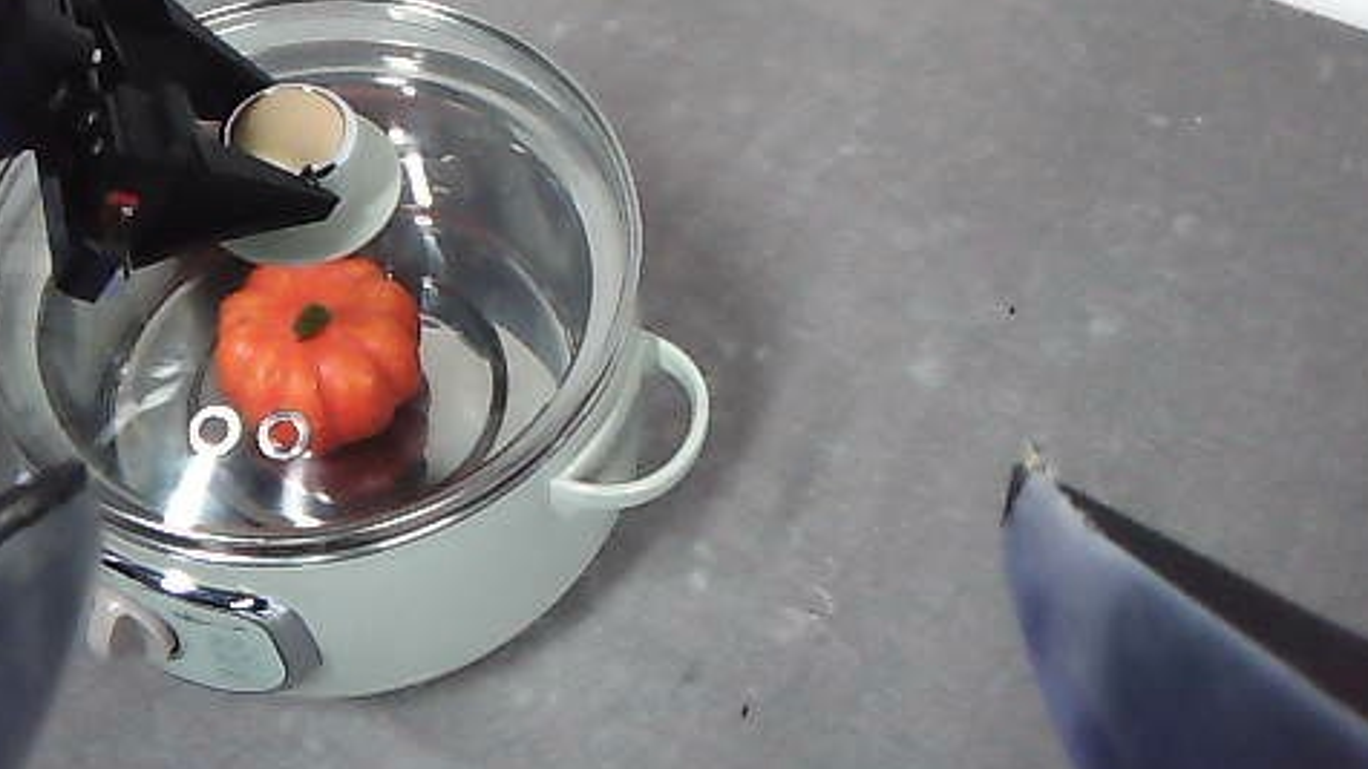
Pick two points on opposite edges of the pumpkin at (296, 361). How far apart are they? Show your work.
Real span ≈ 7.9 cm
Endpoints: (211, 371), (417, 348)
Span in pixels = √((417 - 211)² + (371 - 348)²) = 207 px
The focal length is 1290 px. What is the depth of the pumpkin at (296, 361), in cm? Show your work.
Depth = focal length · real span / span in pixels = 1290 · 7.9 / 207 = 49.2 cm
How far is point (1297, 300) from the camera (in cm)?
62.5
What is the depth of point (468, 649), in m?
0.481
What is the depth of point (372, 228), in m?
0.451
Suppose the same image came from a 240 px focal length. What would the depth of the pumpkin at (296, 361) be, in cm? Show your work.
Depth = focal length · real span / span in pixels = 240 · 7.9 / 207 = 9.2 cm
